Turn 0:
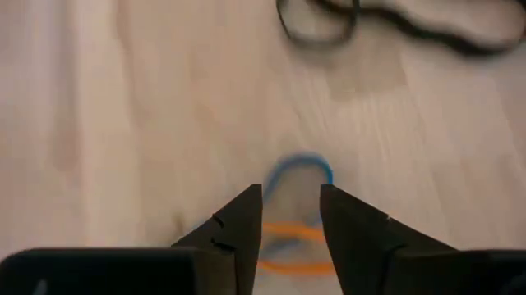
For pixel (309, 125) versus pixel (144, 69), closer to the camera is pixel (309, 125).
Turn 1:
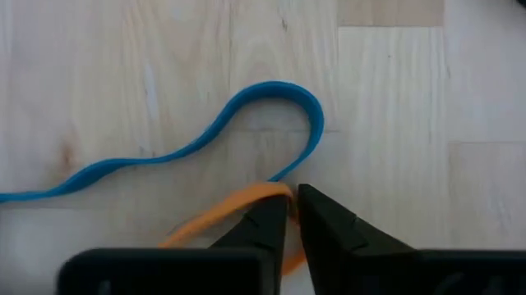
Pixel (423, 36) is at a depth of 111 mm.
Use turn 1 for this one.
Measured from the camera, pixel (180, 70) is 108 mm away.
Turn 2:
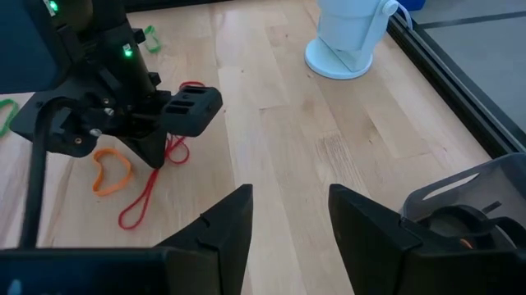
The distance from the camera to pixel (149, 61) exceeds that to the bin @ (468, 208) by 163 mm.
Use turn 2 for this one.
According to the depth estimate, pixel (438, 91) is 371 mm from the camera.
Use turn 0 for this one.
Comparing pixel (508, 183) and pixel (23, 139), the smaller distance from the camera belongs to pixel (508, 183).
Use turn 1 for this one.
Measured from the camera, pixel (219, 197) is 106 mm away.
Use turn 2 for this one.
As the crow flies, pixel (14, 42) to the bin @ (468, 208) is 367 mm.
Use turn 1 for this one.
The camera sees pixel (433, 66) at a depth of 111 mm.
